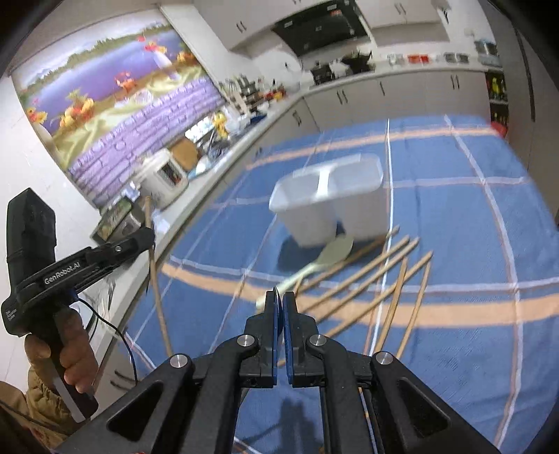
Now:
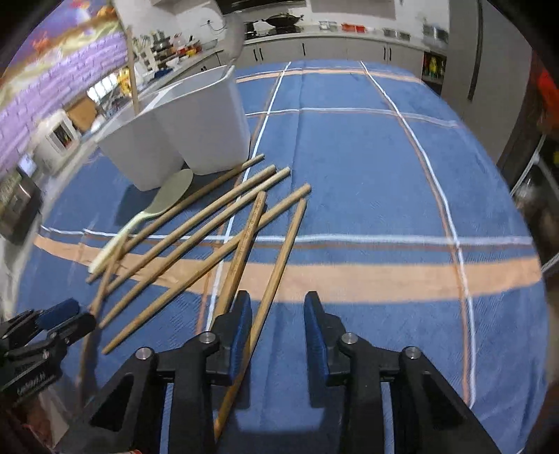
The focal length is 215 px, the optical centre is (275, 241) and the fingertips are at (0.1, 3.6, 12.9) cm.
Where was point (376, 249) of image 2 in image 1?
[470, 294]
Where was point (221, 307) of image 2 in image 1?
[384, 333]
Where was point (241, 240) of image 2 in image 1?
[395, 291]
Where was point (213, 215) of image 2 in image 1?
[372, 272]
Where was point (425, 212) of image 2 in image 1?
[499, 266]
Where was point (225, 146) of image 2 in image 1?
[377, 224]
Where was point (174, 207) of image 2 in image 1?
[339, 263]
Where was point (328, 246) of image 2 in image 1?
[445, 293]
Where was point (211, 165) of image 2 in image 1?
[365, 235]
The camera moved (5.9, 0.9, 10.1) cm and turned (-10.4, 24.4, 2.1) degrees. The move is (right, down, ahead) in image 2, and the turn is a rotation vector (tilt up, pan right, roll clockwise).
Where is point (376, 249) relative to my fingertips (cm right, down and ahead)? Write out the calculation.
In image 1: (470, 294)
Lens distortion: too large to triangulate
Depth by eye ≈ 13.7 cm
Right of the camera ≈ 6.9 cm
Down from the camera ≈ 0.6 cm
From the fingertips = (right, down, depth) - fingertips = (6.9, 0.6, 13.7) - (0.1, 3.6, 12.9) = (6.8, -3.0, 0.8) cm
Between the fingers? no
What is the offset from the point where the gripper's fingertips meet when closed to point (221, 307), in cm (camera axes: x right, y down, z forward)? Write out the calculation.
In image 1: (384, 333)
Lens distortion: too large to triangulate
Depth by eye ≈ 12.9 cm
Right of the camera ≈ -3.4 cm
Down from the camera ≈ 4.2 cm
From the fingertips = (right, down, depth) - fingertips = (-3.4, 4.2, 12.9) - (0.1, 3.6, 12.9) = (-3.5, 0.6, 0.0) cm
Between the fingers? maybe
